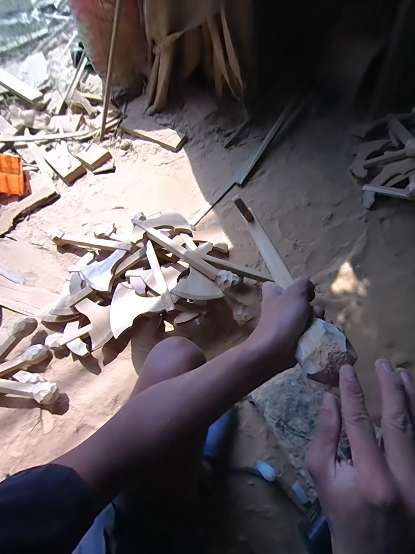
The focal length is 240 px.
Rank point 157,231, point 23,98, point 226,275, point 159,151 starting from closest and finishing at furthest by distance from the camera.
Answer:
point 226,275, point 157,231, point 159,151, point 23,98

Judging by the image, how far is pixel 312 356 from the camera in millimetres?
252

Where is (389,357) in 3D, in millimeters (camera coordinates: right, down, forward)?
(569, 251, 756)

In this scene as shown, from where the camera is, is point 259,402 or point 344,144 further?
point 344,144

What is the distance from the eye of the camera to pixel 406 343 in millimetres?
752

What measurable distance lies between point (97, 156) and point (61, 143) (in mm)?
201

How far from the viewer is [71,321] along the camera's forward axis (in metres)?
0.764

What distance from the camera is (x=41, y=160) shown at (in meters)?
1.102

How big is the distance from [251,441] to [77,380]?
53.9 cm

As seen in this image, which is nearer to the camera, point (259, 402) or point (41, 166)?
point (259, 402)

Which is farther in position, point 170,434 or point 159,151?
point 159,151

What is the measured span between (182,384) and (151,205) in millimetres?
779

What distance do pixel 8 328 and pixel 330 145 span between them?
4.847 feet

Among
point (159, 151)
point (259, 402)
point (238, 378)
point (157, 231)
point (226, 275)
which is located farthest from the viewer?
point (159, 151)

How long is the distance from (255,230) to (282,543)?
721 millimetres

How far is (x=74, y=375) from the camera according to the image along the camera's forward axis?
29.26 inches

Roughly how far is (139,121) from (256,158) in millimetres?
598

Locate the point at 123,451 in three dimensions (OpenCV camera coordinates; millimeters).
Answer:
(-91, 189, 261)

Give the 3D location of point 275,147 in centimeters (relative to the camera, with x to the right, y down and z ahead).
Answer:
(29.2, -55.9, 104.3)

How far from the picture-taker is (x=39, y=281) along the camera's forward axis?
908 millimetres

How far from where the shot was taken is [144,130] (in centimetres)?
112.0

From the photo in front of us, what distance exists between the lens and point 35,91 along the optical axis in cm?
133.2

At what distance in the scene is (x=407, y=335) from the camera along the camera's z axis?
757 millimetres
